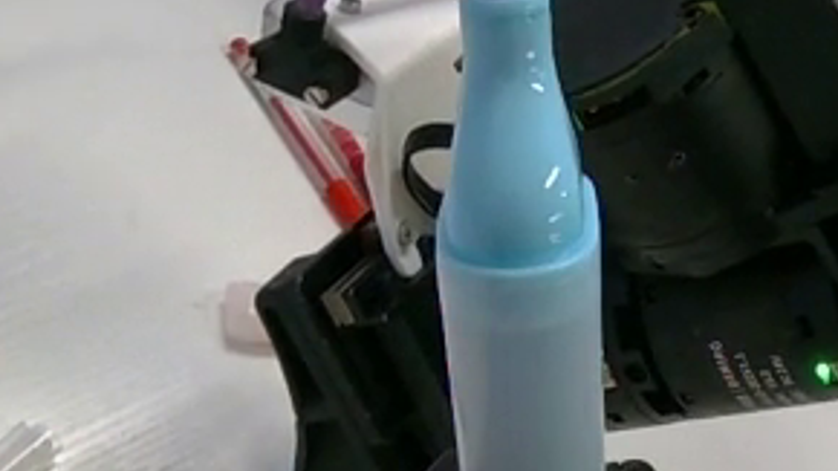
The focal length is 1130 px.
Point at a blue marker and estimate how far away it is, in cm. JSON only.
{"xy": [515, 223], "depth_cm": 9.3}
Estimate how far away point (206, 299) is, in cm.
41.6
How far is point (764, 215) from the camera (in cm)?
22.7
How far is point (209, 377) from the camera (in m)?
0.40
